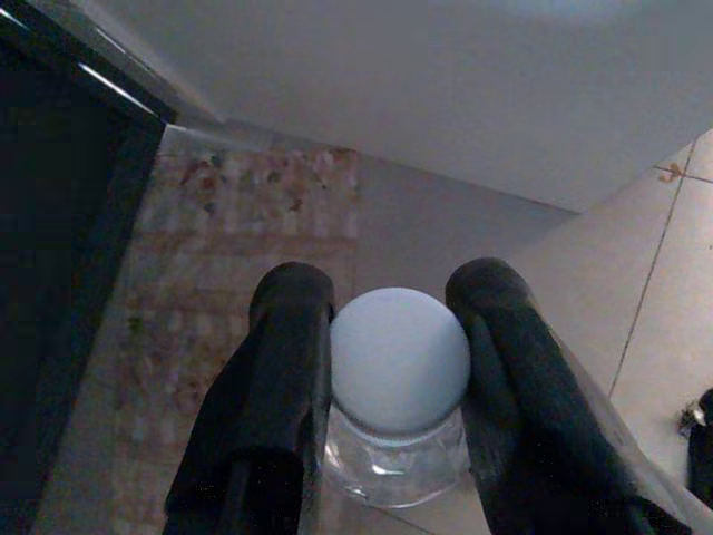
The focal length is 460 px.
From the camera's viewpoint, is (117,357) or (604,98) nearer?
(604,98)

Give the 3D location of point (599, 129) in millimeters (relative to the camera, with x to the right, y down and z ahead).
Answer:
(202, -113, 372)

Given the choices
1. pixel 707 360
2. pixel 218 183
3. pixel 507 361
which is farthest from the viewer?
pixel 218 183

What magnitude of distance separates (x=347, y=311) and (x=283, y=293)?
0.013 metres

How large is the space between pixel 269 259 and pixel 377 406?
2.123 ft

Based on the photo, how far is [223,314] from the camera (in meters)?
0.716

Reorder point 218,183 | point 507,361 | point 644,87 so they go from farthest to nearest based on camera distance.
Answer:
point 218,183 > point 644,87 > point 507,361

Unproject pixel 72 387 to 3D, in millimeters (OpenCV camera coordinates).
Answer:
(-472, 201, 743)

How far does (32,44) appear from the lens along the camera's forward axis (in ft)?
1.719

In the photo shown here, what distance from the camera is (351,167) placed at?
69.4cm

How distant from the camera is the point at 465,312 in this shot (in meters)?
0.082

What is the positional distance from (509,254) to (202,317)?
0.482 m

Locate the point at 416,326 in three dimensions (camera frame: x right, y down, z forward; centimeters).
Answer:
(1.1, 1.1, 8.2)

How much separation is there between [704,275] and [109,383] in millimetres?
908

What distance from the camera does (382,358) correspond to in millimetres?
80

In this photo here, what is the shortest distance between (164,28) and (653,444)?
0.759 metres

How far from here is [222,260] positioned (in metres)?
0.724

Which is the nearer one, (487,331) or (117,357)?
(487,331)

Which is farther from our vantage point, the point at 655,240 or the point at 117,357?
the point at 117,357

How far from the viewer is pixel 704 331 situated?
580 mm

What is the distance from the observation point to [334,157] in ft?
2.304

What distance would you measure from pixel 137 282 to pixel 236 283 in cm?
18.1

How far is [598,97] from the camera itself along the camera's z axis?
1.066 feet
